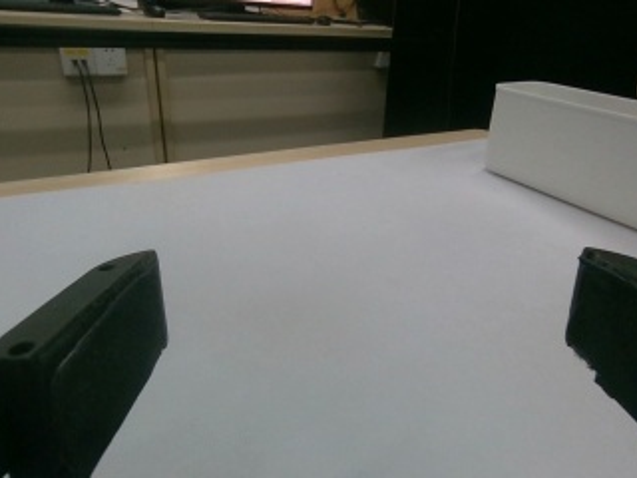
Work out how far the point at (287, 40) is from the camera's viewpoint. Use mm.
It's about 1185 mm away.
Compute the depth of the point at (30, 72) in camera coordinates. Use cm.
It's roughly 117.6 cm from the lens.
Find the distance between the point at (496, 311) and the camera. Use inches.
The point at (496, 311) sits about 10.7 in away.
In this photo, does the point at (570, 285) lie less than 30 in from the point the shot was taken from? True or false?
true
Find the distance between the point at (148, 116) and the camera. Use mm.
About 1411 mm.
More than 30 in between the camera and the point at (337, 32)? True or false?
true
